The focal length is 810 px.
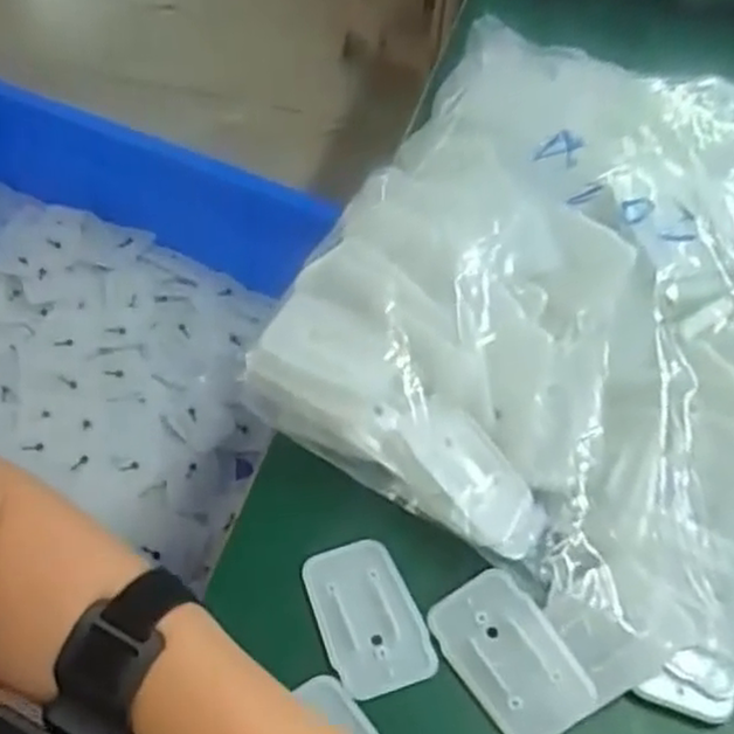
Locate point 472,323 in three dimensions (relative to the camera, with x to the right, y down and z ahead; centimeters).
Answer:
(4.6, -2.0, 39.7)

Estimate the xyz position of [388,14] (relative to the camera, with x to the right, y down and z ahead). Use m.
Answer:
(0.029, -0.691, 1.636)

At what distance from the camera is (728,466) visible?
0.38m

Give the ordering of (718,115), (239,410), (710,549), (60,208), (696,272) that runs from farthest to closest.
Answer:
(60,208) → (239,410) → (718,115) → (696,272) → (710,549)

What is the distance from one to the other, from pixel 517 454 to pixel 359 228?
0.457 feet

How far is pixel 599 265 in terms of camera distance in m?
0.42

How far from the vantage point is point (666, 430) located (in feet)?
1.28

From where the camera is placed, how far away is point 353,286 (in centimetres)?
41.9

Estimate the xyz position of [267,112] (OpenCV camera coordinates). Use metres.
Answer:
(-0.206, -0.498, 1.592)

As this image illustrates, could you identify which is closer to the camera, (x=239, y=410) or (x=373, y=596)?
(x=373, y=596)

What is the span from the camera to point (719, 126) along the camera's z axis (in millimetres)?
459

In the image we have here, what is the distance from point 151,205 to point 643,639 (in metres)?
0.60

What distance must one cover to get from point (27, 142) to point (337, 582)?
0.60 meters

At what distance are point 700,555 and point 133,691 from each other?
243 mm

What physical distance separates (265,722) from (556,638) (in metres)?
0.14

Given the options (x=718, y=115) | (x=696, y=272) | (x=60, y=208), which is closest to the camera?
(x=696, y=272)

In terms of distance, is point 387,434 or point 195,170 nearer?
point 387,434

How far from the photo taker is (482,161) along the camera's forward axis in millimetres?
440

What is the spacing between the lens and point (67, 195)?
0.81 metres

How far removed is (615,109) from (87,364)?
46.2 cm

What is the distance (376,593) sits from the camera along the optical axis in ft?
1.25

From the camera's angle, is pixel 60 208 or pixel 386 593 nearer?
pixel 386 593

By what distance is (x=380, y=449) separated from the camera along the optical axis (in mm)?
395
